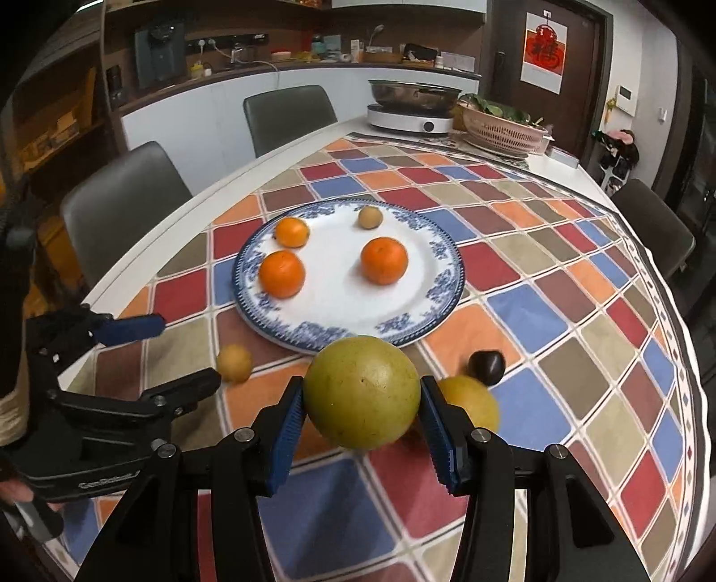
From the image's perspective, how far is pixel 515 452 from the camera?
6.7 centimetres

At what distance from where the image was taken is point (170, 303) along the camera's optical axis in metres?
0.230

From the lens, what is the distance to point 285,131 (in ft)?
2.317

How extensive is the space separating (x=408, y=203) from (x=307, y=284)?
0.632 ft

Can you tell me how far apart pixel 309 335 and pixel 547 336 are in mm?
205

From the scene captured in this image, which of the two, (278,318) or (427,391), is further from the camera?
(278,318)

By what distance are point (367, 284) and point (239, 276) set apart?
117mm

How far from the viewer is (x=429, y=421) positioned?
9.1 cm

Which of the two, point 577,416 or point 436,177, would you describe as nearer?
point 577,416

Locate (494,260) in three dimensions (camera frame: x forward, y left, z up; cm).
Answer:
(27.3, -14.3, 5.3)

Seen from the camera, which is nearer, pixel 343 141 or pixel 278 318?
pixel 278 318

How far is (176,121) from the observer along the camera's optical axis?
0.610 metres

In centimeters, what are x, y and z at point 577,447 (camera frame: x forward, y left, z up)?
(14.0, -16.2, -10.4)

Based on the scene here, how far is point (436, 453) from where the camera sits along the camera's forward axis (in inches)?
3.08

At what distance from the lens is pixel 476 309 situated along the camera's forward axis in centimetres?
22.7

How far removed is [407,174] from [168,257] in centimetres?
38.1

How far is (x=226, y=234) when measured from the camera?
0.302m

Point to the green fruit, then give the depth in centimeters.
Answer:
(361, 392), 9.0 centimeters
